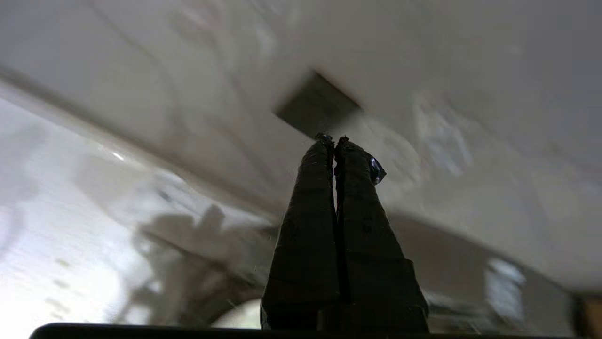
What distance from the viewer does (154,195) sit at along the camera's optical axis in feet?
1.690

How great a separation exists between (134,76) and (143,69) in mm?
21

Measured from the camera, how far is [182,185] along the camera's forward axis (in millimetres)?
545

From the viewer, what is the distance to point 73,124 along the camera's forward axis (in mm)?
495

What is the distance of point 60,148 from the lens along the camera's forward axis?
46.8 centimetres

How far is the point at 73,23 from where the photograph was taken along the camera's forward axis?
38.4 cm

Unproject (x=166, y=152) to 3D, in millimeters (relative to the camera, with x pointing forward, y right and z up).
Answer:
(544, -237, 36)

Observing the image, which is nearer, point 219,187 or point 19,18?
point 19,18

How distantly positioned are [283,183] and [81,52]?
0.359 metres

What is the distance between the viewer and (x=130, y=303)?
1.423 feet

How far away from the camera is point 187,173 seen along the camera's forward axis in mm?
562

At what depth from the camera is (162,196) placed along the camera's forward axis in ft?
1.706

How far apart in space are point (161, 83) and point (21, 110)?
0.227 metres

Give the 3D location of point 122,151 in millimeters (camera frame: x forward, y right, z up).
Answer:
(521, -302, 37)

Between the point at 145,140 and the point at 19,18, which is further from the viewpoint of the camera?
the point at 145,140

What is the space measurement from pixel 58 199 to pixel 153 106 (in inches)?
7.42

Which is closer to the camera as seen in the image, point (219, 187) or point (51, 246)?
point (51, 246)

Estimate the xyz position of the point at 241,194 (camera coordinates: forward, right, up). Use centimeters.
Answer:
(60.9, -11.7, -4.2)

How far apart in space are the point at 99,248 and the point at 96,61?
263 millimetres

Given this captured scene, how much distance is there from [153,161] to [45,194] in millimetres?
158

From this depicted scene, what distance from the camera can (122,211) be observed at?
1.569 feet
